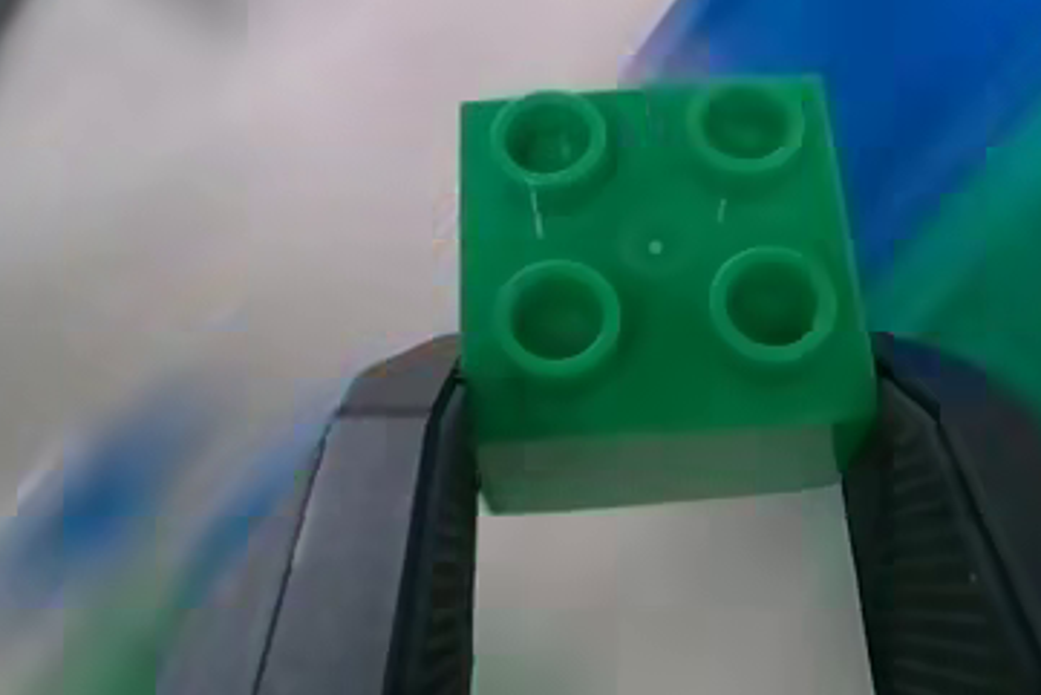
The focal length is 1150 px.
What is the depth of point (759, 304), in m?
0.089
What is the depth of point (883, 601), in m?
0.083
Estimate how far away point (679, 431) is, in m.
0.085
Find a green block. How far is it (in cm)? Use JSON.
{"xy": [664, 330], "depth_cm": 8.9}
